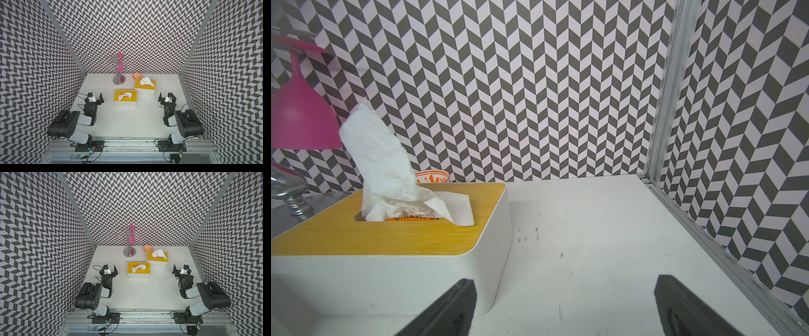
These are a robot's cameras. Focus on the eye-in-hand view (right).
Should the jaws be shifted right to match up with the tissue paper at (381, 157)?
=> no
Does the TCP fall short of the tissue paper at (381, 157) after 15 cm along its heading?
=> no
